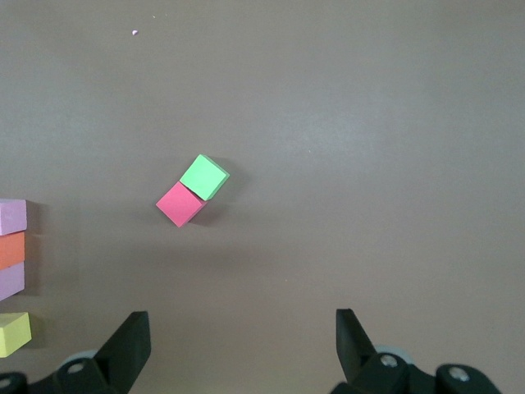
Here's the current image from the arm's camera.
does the loose red cube located at x=180, y=204 fall within 31 cm of gripper tips
True or false?
false
How deep is the green cube located at x=205, y=176 relative to the fingertips, in the gripper's pointing direction? No need to be exact.
About 40 cm.
Check whether the green cube located at x=205, y=176 lies right of the TCP. True or false?
false
image from the wrist: is it up or down to get on the green cube located at x=205, y=176
It's up.
